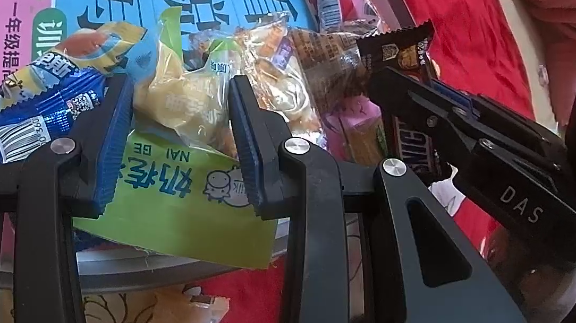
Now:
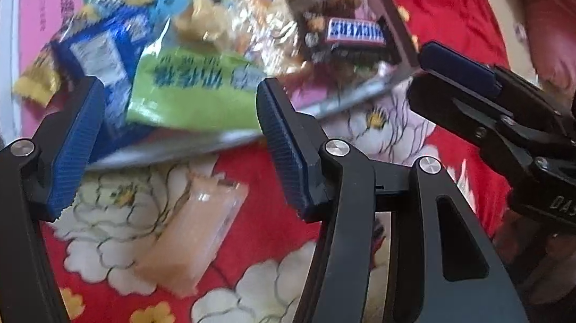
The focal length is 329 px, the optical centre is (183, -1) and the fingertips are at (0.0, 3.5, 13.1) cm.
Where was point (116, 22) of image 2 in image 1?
[57, 99]
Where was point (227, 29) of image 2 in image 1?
[203, 111]
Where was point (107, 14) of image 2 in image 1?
[50, 83]
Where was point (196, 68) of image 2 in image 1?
[155, 162]
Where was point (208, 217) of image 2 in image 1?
out of view
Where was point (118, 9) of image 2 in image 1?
[66, 75]
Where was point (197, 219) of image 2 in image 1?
out of view
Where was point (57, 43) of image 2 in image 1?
out of view
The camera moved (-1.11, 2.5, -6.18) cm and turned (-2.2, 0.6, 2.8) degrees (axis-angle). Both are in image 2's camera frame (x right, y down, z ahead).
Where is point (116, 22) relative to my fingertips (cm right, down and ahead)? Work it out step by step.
In image 1: (57, 99)
Lens distortion: too large to triangulate
Estimated depth ≈ 17.9 cm
Right of the camera = (x - centre x) · depth / focal length = (116 - 183) · 17.9 / 329 = -3.6 cm
Down from the camera = (y - centre y) · depth / focal length = (22 - (-1)) · 17.9 / 329 = 1.3 cm
Offset = (right, down, depth) - fingertips = (-3.6, 1.3, 17.9) - (0.0, 3.5, 13.1) = (-3.6, -2.2, 4.8) cm
Would closing now pinch that exact spot? no
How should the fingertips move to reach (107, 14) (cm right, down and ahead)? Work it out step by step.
In image 1: (50, 83)
Lens distortion: too large to triangulate
Estimated depth ≈ 18.5 cm
Right of the camera = (x - centre x) · depth / focal length = (107 - 183) · 18.5 / 329 = -4.3 cm
Down from the camera = (y - centre y) · depth / focal length = (14 - (-1)) · 18.5 / 329 = 0.8 cm
Offset = (right, down, depth) - fingertips = (-4.3, 0.8, 18.5) - (0.0, 3.5, 13.1) = (-4.3, -2.7, 5.4) cm
Would closing now pinch that exact spot? no
